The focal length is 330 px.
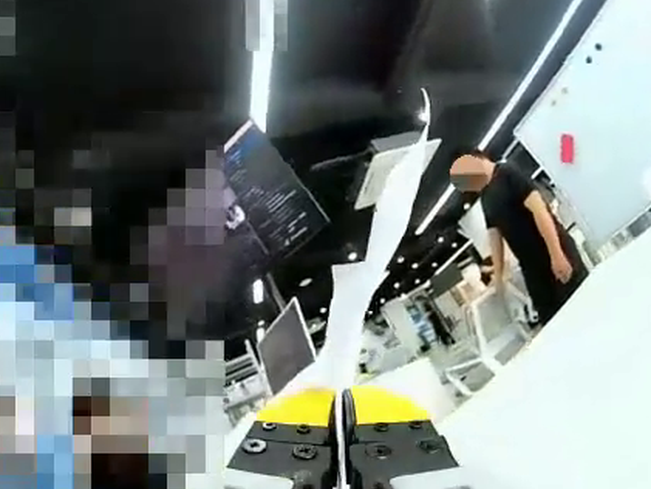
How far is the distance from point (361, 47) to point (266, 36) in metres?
1.037

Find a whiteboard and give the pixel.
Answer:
[619,98]

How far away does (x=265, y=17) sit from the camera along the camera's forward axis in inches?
55.91

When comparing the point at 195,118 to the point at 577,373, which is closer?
the point at 577,373

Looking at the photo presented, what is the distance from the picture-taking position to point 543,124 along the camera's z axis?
99.5 centimetres

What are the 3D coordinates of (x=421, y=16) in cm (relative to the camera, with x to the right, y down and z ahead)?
(76.7, -188.7, 211.6)

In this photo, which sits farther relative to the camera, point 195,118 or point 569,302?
point 195,118

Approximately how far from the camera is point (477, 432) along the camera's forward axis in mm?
381

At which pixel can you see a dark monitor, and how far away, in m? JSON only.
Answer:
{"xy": [271, 194], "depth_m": 0.801}

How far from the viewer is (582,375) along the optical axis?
0.304m

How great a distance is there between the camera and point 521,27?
2415 mm

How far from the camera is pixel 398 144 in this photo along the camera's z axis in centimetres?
312.8

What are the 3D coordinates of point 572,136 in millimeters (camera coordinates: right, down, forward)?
(909, -399, 897)

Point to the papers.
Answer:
[379,229]

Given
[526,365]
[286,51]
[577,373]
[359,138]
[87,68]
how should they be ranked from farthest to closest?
[359,138]
[286,51]
[87,68]
[526,365]
[577,373]

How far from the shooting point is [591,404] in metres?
0.225

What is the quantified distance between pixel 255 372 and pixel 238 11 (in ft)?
14.350

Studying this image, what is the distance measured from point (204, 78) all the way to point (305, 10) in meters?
0.850

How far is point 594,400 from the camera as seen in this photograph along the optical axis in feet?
0.747

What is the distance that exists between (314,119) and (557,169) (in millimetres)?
2163
